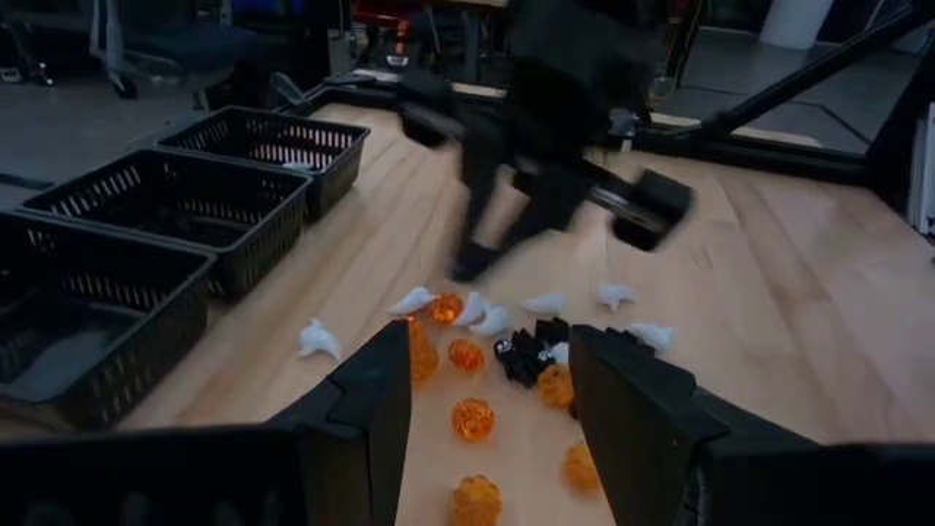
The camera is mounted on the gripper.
- If the white ghost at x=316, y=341 were pushed farther away from the gripper in the camera view, which side of the gripper would it end up on, left or right?
1. right
2. left
- 2
- If this image were split down the middle into two tiles, which tile would hold the white ghost, left or right?
1. right
2. left
- 2
